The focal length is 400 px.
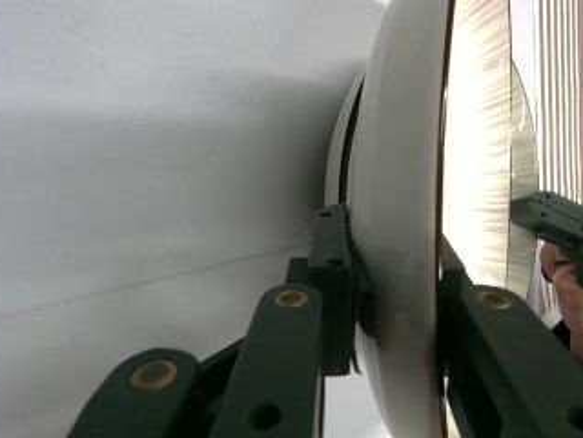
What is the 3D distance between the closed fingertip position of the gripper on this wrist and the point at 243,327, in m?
0.062

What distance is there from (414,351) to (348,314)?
0.014 metres

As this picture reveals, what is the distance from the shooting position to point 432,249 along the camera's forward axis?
0.070 m

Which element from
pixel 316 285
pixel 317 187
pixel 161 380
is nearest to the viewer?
pixel 161 380

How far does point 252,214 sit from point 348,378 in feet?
0.310

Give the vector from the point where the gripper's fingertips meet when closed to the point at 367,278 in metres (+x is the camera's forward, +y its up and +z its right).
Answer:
(-0.030, -0.005, -0.005)

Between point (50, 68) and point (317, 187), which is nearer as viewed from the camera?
point (50, 68)

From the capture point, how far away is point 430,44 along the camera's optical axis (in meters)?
0.071

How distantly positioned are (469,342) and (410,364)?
0.047 ft

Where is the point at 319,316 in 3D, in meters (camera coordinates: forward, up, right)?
(0.067, -0.017, 0.005)

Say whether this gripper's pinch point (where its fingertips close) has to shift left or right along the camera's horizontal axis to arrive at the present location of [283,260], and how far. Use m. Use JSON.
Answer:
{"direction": "left", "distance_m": 0.024}

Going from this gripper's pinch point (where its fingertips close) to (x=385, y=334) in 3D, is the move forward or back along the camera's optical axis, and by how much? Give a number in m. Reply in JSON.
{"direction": "back", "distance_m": 0.034}

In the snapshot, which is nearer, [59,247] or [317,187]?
[59,247]

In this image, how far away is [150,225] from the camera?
126 mm

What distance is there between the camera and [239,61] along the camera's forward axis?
14.7 centimetres

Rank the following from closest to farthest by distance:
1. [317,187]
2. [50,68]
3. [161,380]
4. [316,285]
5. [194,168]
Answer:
1. [161,380]
2. [316,285]
3. [50,68]
4. [194,168]
5. [317,187]

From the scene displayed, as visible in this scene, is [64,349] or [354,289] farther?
[64,349]

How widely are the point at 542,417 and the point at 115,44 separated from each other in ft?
0.437

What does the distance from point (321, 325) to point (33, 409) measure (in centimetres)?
8.8

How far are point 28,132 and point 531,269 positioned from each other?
25.5 cm

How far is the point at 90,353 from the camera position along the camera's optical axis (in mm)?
116

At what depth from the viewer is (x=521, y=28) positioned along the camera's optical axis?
0.324 metres

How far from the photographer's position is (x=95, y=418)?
2.03 inches

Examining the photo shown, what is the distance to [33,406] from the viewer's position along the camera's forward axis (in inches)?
4.24

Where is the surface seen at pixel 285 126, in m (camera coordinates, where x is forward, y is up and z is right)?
(0.160, 0.037, -0.002)

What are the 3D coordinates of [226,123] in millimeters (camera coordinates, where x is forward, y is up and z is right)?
(143, 34, -23)

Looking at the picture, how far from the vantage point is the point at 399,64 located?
0.075m
